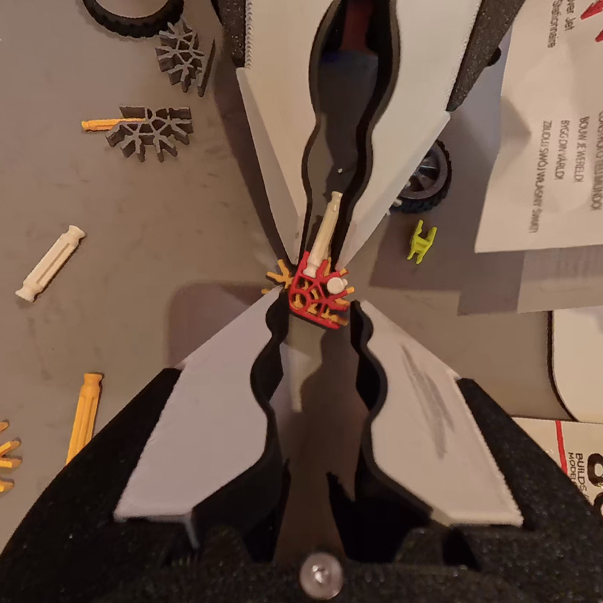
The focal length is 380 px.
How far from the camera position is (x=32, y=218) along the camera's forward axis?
161 millimetres

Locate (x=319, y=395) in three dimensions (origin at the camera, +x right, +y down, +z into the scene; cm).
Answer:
(0.8, 4.0, 15.5)

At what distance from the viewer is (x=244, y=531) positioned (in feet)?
0.232

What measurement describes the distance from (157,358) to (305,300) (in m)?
0.062

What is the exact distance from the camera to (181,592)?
1.86 inches

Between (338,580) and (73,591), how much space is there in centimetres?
3.7

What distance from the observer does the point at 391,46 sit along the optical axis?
115 mm

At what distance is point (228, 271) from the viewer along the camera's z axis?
16.6 cm

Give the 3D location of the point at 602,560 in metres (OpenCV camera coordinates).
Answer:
(0.045, 0.039, 0.051)

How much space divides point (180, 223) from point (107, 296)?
0.137 feet

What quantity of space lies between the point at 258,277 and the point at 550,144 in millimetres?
112

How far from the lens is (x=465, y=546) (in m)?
0.055

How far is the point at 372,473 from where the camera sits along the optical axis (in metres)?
0.068

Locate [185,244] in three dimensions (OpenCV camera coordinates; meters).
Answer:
(-0.048, -0.022, 0.167)

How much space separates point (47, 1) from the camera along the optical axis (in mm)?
191

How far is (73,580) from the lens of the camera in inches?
2.09
